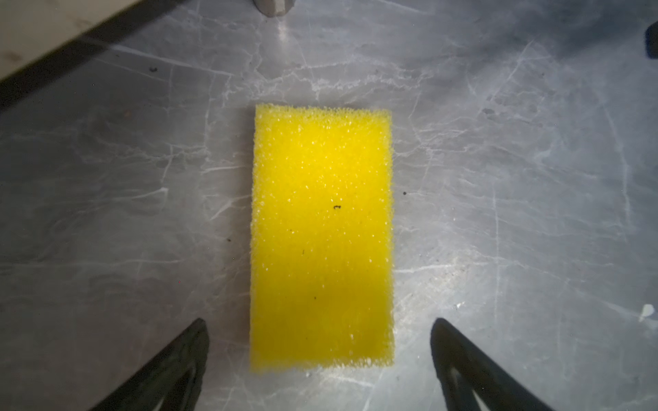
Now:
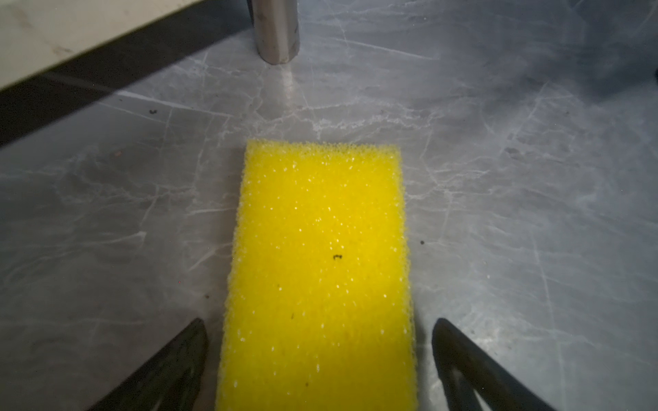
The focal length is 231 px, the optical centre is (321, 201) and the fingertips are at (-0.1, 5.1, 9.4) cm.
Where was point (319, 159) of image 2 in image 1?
[321, 123]
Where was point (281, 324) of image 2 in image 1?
[295, 258]
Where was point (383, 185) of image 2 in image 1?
[375, 146]
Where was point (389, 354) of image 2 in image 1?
[375, 276]
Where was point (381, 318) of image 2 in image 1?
[369, 251]
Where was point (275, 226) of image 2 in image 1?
[285, 182]
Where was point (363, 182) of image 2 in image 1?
[359, 144]
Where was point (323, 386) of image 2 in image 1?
[327, 298]
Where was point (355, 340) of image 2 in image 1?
[350, 267]
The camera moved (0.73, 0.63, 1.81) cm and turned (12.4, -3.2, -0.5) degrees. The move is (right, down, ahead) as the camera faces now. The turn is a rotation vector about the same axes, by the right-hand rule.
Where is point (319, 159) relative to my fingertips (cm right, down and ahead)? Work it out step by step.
In image 1: (321, 123)
Lens distortion: small, but non-square pixels can throw off triangulation
Estimated depth ≈ 9.9 cm
Right of the camera = (x - centre x) * depth / focal length = (319 - 321) * 9.9 / 231 = -0.1 cm
Down from the camera = (y - centre y) * depth / focal length = (159 - 201) * 9.9 / 231 = -1.8 cm
Offset = (right, down, depth) - fingertips = (-0.1, -1.8, 9.9) - (-0.1, 5.1, 9.4) = (0.0, -6.9, 0.5) cm
Between the fingers? no
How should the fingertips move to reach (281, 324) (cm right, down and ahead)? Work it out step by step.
In image 1: (295, 258)
Lens distortion: small
Corrected for the turn = (295, 258) rotated by (-12.4, 3.2, 0.5) degrees = (306, 314)
Shift in x = 306 - 281 = 25 px
Pixels from centre = 306 - 321 = -15 px
Depth = (focal length * move right - pixels from centre * move ahead) / shift = (231 * 0.73 - (-15) * 1.81) / 25 = (168.63 - (-27.15)) / 25 = 195.78 / 25 = 7.8 cm
Right of the camera ≈ -1.3 cm
Down from the camera ≈ 3.9 cm
Offset = (right, down, depth) - fingertips = (-1.3, 3.9, 7.8) - (-0.1, 5.1, 9.4) = (-1.2, -1.2, -1.6) cm
Between the fingers? maybe
